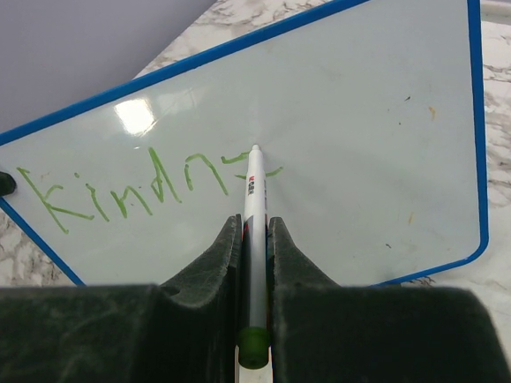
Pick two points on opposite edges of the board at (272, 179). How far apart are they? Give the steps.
Physical span ≈ 29.7 cm
Edges: (55, 262), (483, 100)
Apparent span = sqrt((483 - 55)^2 + (262 - 100)^2) = 458 px
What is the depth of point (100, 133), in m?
0.196
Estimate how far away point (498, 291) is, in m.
0.264
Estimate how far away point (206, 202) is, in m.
0.224
